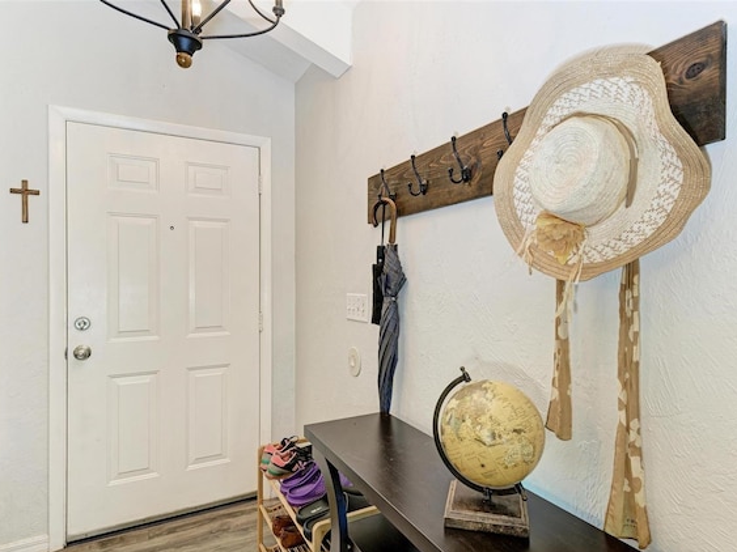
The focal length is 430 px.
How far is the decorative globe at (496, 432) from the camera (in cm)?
71.4
